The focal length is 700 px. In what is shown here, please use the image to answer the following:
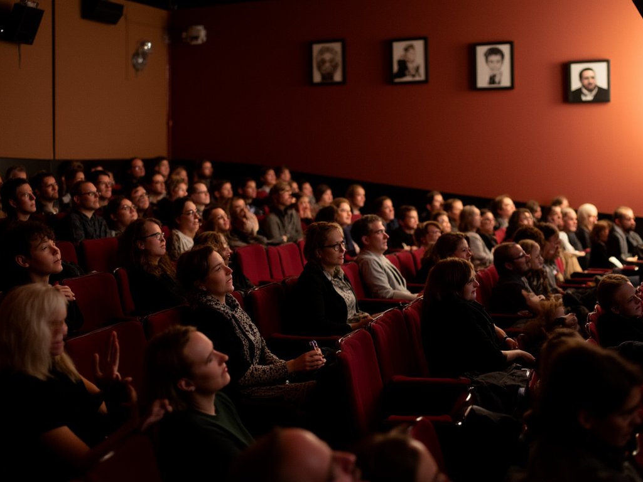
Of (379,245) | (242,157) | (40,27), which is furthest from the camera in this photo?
(242,157)

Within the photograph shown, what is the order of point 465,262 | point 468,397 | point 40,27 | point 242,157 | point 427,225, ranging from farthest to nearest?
point 242,157 > point 40,27 > point 427,225 > point 465,262 > point 468,397

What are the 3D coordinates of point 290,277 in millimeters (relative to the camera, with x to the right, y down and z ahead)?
(-162, 192, 3700)

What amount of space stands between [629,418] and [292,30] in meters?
8.32

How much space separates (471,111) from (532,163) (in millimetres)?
956

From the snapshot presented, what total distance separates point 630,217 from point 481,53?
260cm

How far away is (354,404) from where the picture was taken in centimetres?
228

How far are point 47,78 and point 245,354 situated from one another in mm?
6232

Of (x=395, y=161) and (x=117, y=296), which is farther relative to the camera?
(x=395, y=161)

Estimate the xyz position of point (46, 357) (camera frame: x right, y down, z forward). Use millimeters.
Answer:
(-714, 303, 1867)

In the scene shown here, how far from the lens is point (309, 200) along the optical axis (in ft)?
25.6

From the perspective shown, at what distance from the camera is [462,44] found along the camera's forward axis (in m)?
8.31

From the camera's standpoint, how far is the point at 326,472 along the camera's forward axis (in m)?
1.13

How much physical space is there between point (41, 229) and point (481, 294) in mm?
2409

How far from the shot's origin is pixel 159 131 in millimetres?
9679

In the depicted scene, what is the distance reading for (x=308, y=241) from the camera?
3.60m

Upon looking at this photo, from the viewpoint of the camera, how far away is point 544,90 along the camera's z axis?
26.5 ft

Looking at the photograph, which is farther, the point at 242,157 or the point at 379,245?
the point at 242,157

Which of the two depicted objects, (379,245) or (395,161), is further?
(395,161)

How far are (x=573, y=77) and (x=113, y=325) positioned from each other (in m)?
6.86

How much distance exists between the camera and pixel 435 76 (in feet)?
27.8

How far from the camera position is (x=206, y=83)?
31.6 ft

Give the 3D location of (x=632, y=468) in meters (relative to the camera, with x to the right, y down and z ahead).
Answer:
(0.69, 0.51, 1.54)
